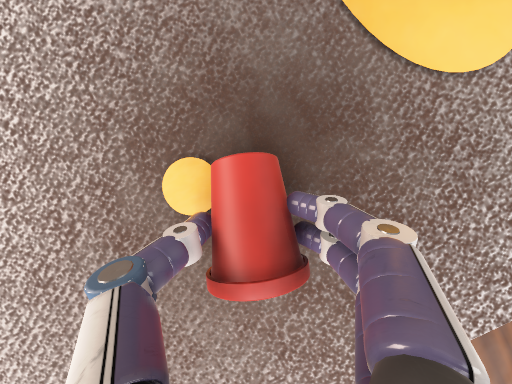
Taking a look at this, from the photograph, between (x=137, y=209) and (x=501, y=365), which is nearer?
(x=137, y=209)

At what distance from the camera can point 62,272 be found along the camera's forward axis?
0.187 metres

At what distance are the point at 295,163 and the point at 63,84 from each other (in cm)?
23.8

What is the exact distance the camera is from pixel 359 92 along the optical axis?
0.173 meters

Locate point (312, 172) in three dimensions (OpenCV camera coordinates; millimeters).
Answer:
(55, -19, 178)

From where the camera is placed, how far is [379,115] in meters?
0.174

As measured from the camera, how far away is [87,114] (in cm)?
17.8

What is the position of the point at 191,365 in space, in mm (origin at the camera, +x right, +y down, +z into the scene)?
(-68, 182, 190)

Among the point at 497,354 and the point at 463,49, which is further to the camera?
the point at 497,354

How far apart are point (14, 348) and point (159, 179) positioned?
239 millimetres

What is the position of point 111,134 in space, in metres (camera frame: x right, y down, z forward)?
(-0.142, -0.056, 0.179)

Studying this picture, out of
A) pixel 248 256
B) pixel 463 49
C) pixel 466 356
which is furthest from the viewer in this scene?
pixel 463 49

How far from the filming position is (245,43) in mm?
172

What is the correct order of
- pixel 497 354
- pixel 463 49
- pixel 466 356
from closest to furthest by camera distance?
pixel 466 356
pixel 463 49
pixel 497 354

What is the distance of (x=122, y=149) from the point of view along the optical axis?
0.588 ft

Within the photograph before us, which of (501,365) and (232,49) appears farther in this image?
(501,365)

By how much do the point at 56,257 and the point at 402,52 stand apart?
0.392 meters

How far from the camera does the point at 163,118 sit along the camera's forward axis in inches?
6.97

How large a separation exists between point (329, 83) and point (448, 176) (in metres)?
0.146

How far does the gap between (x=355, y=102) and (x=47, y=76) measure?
0.979 feet

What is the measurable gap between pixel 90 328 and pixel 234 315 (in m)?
0.162

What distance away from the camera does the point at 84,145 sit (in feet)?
0.589

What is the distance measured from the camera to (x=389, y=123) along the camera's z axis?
0.572ft
